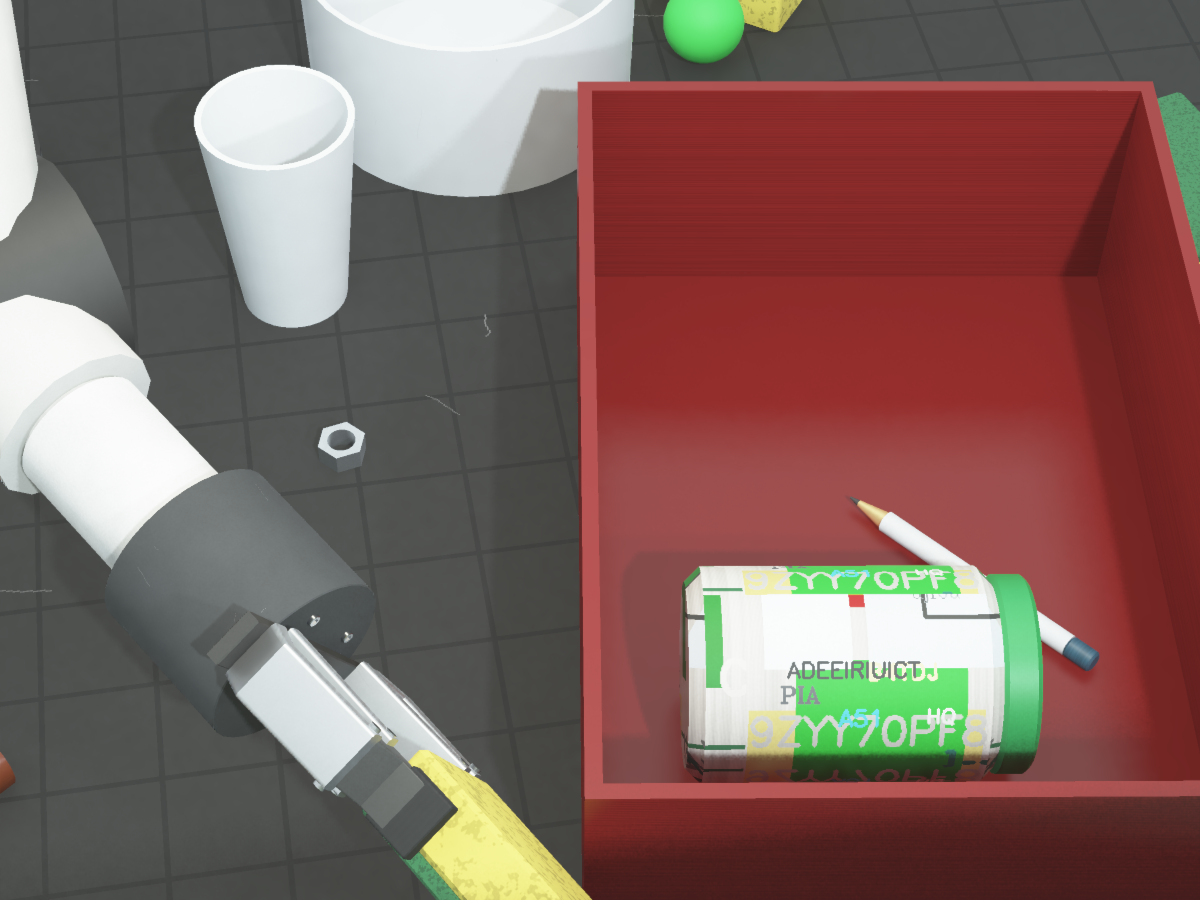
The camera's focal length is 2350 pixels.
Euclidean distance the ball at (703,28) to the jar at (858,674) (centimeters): 45.1
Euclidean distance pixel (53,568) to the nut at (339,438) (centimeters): 14.0
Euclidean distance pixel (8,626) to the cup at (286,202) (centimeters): 22.2
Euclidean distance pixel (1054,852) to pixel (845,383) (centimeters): 31.6
